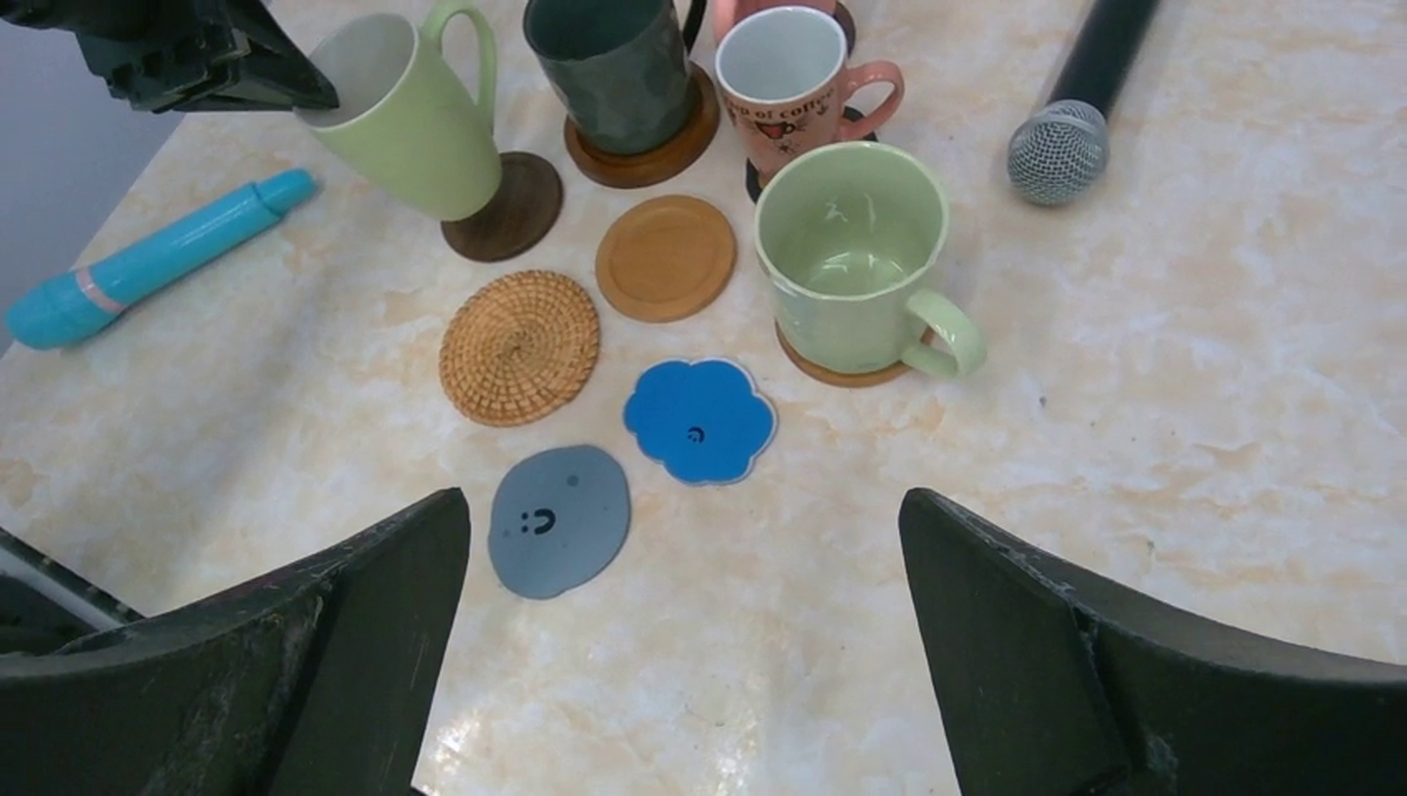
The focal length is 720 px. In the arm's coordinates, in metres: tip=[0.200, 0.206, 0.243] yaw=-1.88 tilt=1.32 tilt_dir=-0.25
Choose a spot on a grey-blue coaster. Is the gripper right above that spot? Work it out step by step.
Grey-blue coaster: pixel (564, 490)
Spot straight below the gripper: (798, 642)
Offset right in the image ≈ -0.127 m
Offset up in the image ≈ 0.085 m
Image right, in the arm's axes = (cos(yaw), sin(yaw)) = (cos(-1.88), sin(-1.88)) = (-0.304, -0.953)
Image up, in the arm's axes = (-sin(yaw), cos(yaw)) = (0.953, -0.304)
Move = offset right × image right + offset up × image up = -0.127 × (-0.304, -0.953) + 0.085 × (0.953, -0.304) = (0.120, 0.095) m
New position = tip + move = (0.200, 0.206) + (0.120, 0.095) = (0.320, 0.301) m
Distance to move = √(0.120² + 0.095²) = 0.153 m
Lined up (within 0.02 m)? 0.153 ≥ 0.02, so no
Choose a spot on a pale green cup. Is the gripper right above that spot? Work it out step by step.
Pale green cup: pixel (851, 206)
Spot straight below the gripper: (798, 642)
Offset right in the image ≈ 0.047 m
Offset up in the image ≈ 0.205 m
Image right, in the arm's axes = (cos(yaw), sin(yaw)) = (cos(-1.88), sin(-1.88)) = (-0.304, -0.953)
Image up, in the arm's axes = (-sin(yaw), cos(yaw)) = (0.953, -0.304)
Move = offset right × image right + offset up × image up = 0.047 × (-0.304, -0.953) + 0.205 × (0.953, -0.304) = (0.181, -0.107) m
New position = tip + move = (0.200, 0.206) + (0.181, -0.107) = (0.381, 0.099) m
Distance to move = √(0.181² + (-0.107)²) = 0.210 m
Lined up (within 0.02 m)? 0.210 ≥ 0.02, so no
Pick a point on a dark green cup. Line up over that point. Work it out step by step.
Dark green cup: pixel (632, 98)
Spot straight below the gripper: (798, 642)
Offset right in the image ≈ -0.074 m
Offset up in the image ≈ 0.307 m
Image right, in the arm's axes = (cos(yaw), sin(yaw)) = (cos(-1.88), sin(-1.88)) = (-0.304, -0.953)
Image up, in the arm's axes = (-sin(yaw), cos(yaw)) = (0.953, -0.304)
Move = offset right × image right + offset up × image up = -0.074 × (-0.304, -0.953) + 0.307 × (0.953, -0.304) = (0.315, -0.023) m
New position = tip + move = (0.200, 0.206) + (0.315, -0.023) = (0.515, 0.183) m
Distance to move = √(0.315² + (-0.023)²) = 0.316 m
Lined up before moving (within 0.02 m)? 0.316 ≥ 0.02, so no
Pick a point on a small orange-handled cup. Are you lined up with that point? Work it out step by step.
Small orange-handled cup: pixel (788, 82)
Spot straight below the gripper: (798, 642)
Offset right in the image ≈ 0.020 m
Offset up in the image ≈ 0.292 m
Image right, in the arm's axes = (cos(yaw), sin(yaw)) = (cos(-1.88), sin(-1.88)) = (-0.304, -0.953)
Image up, in the arm's axes = (-sin(yaw), cos(yaw)) = (0.953, -0.304)
Move = offset right × image right + offset up × image up = 0.020 × (-0.304, -0.953) + 0.292 × (0.953, -0.304) = (0.272, -0.108) m
New position = tip + move = (0.200, 0.206) + (0.272, -0.108) = (0.472, 0.098) m
Distance to move = √(0.272² + (-0.108)²) = 0.293 m
Lined up (within 0.02 m)? 0.293 ≥ 0.02, so no
